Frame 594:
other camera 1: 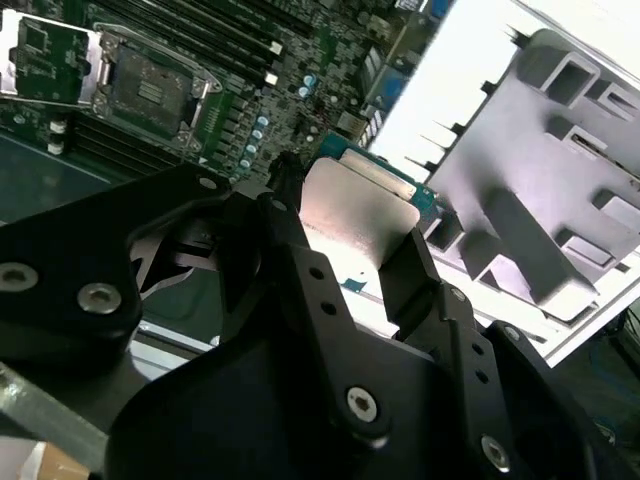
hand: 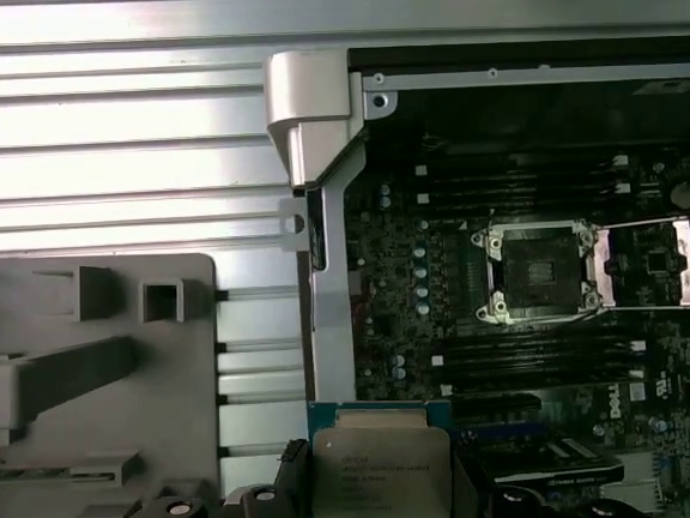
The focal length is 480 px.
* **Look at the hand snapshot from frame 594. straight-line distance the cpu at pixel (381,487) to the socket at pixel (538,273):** 25.3 cm
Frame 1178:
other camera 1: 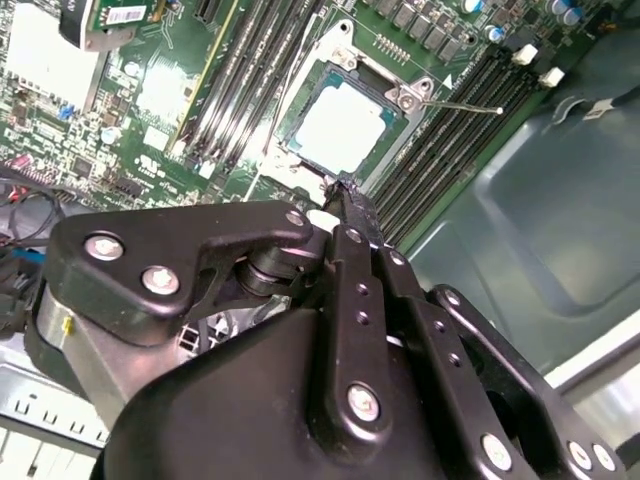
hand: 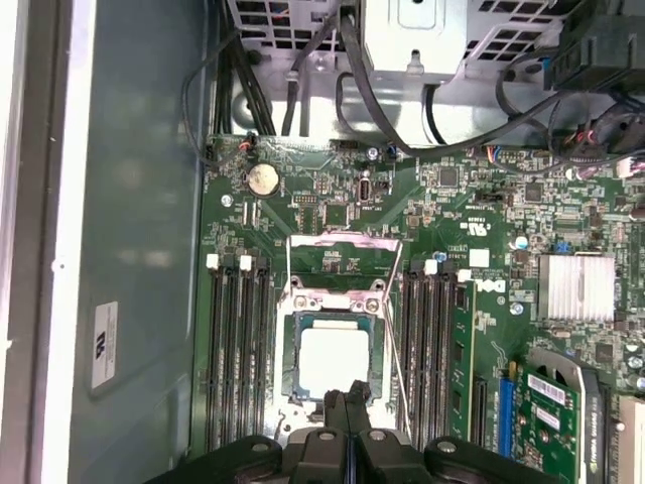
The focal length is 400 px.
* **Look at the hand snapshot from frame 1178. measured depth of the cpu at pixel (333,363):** 25.4 cm
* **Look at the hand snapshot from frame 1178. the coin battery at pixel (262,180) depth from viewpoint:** 25.9 cm
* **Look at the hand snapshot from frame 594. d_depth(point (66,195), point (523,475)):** 9.4 cm
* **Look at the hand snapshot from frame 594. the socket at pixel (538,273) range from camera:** 35.0 cm
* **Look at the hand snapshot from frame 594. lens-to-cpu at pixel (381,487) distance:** 14.3 cm
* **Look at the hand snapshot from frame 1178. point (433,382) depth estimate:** 26.0 cm
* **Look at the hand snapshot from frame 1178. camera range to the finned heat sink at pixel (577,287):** 25.8 cm
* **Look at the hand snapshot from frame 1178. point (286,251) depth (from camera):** 26.3 cm
